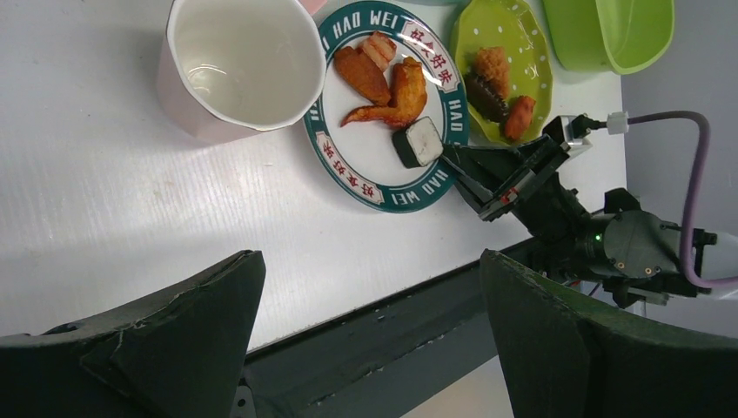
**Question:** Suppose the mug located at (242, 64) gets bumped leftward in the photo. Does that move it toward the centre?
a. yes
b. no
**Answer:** b

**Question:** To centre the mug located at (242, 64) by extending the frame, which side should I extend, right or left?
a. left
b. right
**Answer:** a

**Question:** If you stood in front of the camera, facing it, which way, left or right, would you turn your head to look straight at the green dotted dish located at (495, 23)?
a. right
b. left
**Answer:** b

